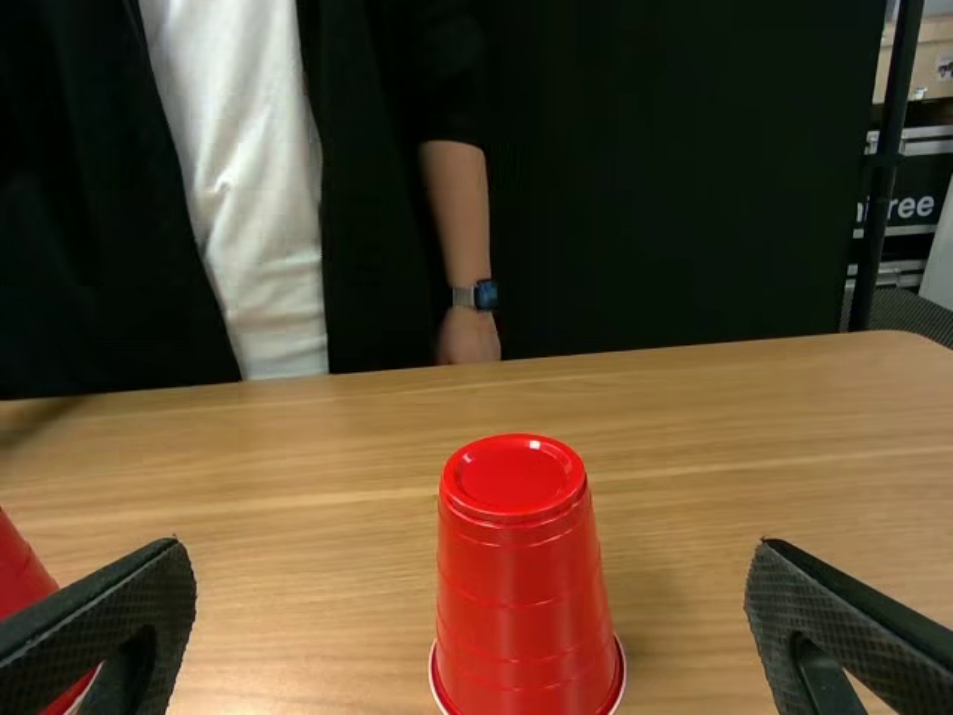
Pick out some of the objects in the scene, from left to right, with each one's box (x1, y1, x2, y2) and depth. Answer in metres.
1. red plastic cup: [430, 435, 625, 715], 0.218 m
2. wrist watch: [451, 279, 497, 313], 0.670 m
3. black metal pole: [849, 0, 925, 331], 0.894 m

